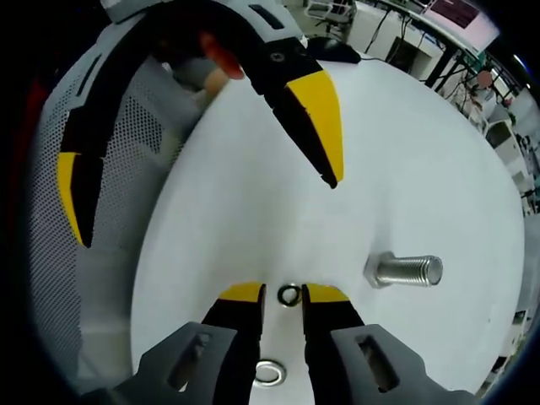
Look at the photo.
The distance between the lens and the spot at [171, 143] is 16 cm.
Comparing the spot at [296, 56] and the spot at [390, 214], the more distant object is the spot at [390, 214].
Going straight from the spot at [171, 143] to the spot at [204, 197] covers 8 cm.
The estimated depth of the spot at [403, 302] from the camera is 12 cm.
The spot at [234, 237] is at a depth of 14 cm.
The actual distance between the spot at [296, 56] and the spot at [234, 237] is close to 13 cm.
